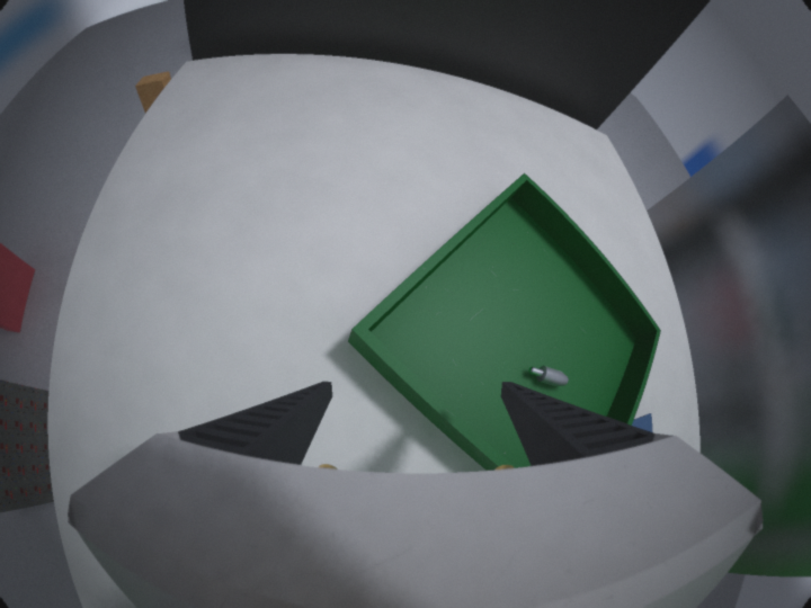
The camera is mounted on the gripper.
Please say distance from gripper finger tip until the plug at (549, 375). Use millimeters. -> The fingertips are 119 millimeters from the plug at (549, 375).
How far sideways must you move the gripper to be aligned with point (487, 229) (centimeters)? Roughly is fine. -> For point (487, 229): 6 centimeters to the right.
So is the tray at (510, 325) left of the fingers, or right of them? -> Hmm, right.
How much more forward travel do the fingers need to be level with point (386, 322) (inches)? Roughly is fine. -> 3 inches forward.
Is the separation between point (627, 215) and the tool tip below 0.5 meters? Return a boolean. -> True
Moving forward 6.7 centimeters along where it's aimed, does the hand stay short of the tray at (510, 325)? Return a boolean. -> True
